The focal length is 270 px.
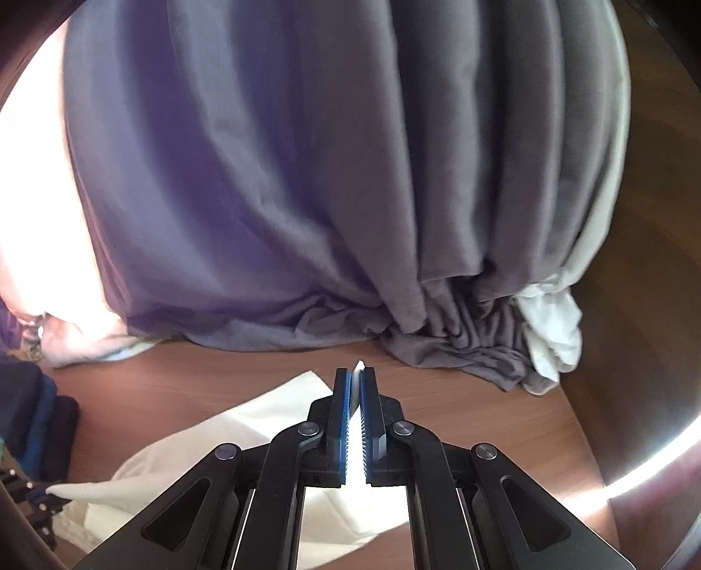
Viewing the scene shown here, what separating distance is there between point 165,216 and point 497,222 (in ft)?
1.150

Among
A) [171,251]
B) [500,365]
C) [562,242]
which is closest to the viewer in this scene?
[562,242]

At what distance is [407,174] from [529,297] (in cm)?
22.0

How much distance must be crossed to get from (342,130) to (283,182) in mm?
82

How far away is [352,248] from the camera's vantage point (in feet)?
0.911

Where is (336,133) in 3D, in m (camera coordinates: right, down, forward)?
(-0.018, -0.143, 0.213)

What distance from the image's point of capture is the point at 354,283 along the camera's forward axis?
336 mm

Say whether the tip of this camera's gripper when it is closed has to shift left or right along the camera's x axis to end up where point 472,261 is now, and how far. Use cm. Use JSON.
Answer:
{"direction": "right", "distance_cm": 10.2}

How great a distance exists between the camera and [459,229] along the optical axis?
0.698 feet

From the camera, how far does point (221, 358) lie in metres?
0.383

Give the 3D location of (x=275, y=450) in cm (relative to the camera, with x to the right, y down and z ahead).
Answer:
(-2.4, 4.7, 6.9)

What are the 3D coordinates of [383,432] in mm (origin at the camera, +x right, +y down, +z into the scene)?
(8, 45, 79)

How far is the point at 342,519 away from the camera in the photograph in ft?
0.663

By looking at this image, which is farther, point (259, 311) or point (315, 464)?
point (259, 311)

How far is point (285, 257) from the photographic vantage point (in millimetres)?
317

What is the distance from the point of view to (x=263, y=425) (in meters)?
0.268

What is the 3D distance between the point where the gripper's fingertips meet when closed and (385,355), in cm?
26.0

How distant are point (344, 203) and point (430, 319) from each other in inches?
6.93

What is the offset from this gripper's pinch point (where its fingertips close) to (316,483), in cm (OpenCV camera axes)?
(-1.3, 2.1, -6.2)

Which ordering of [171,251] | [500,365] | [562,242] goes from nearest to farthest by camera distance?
[562,242] < [171,251] < [500,365]

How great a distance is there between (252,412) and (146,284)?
223 mm

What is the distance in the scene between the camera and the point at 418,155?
20.9 cm

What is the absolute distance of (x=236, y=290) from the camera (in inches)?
13.51

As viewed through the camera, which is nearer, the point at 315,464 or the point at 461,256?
the point at 315,464

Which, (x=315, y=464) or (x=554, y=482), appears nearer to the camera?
(x=315, y=464)

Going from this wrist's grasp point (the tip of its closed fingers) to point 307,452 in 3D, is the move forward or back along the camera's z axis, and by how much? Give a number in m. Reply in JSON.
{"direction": "back", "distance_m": 0.055}

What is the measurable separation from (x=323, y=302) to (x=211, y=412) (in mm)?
229
